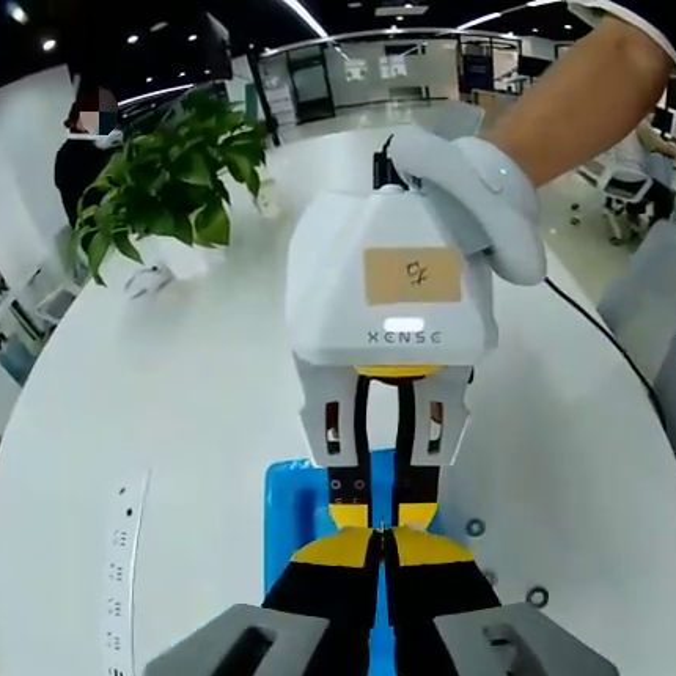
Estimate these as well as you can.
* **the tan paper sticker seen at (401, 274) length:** 2.5 centimetres
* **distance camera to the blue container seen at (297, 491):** 26.2 centimetres
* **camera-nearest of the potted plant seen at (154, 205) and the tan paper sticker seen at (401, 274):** The tan paper sticker
